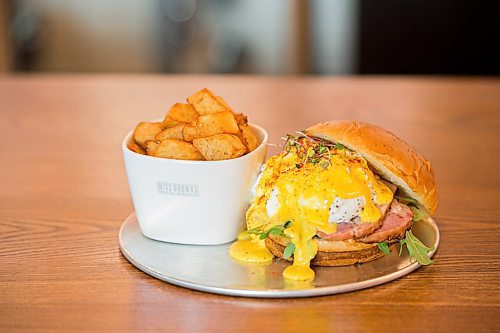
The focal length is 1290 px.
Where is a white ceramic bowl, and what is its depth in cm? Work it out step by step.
Location: (192, 194)
Edges: (132, 200), (250, 188)
Size in the image = √((250 − 132)² + (200 − 188)²) = 119 px
True size ≈ 9.5 cm
Distance from the camera = focal length × true size ÷ size in the image = 1290 × 9.5 ÷ 119 = 103.0 cm
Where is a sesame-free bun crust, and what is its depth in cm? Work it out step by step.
Location: (384, 157)
Edges: (328, 121), (436, 191)
Size in the image = √((436 − 328)² + (191 − 121)²) = 129 px
True size ≈ 10.2 cm
Distance from the camera = focal length × true size ÷ size in the image = 1290 × 10.2 ÷ 129 = 102.0 cm
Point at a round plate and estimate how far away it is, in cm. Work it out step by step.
Location: (260, 277)
Edges: (125, 256), (431, 256)
Size in the image = 431 − 125 = 306 px
True size ≈ 23.6 cm
Distance from the camera = focal length × true size ÷ size in the image = 1290 × 23.6 ÷ 306 = 99.5 cm
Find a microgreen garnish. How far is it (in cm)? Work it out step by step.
Location: (311, 149)
Edges: (285, 143), (343, 149)
Size in the image = √((343 − 285)² + (149 − 143)²) = 58 px
True size ≈ 4.6 cm
Distance from the camera = focal length × true size ÷ size in the image = 1290 × 4.6 ÷ 58 = 102.3 cm
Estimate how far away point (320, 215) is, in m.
0.974
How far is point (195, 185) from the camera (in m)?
1.019
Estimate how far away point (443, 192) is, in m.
1.205
